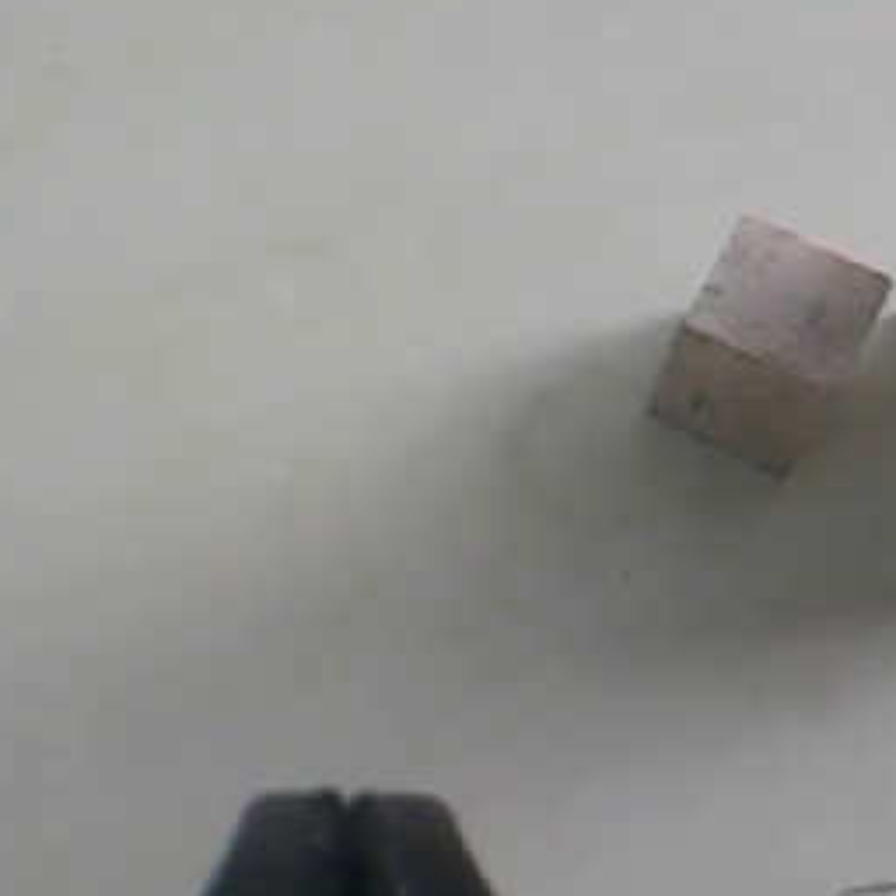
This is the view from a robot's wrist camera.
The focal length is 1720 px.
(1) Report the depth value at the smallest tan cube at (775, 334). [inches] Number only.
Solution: 15.7
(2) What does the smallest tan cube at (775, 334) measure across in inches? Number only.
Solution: 1.5
